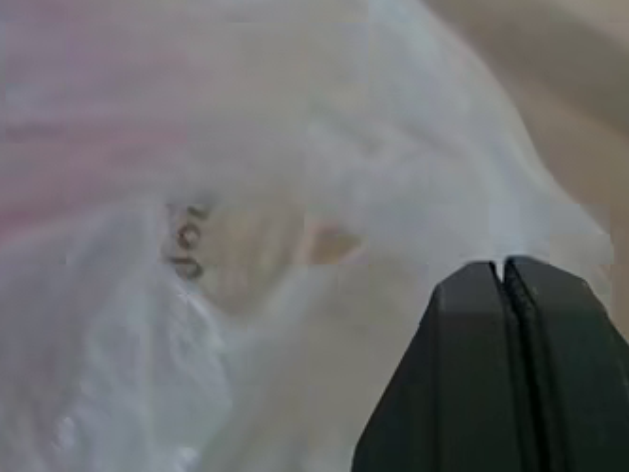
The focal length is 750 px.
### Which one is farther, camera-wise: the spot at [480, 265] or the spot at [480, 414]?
spot at [480, 265]

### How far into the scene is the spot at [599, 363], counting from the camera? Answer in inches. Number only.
2.6

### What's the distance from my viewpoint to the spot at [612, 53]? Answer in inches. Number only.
13.0

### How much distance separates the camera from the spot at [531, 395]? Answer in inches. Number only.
2.6

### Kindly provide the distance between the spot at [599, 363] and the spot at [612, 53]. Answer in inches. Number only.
11.8

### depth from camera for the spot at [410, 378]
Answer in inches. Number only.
2.8

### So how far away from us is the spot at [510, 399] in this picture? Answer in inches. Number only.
2.5

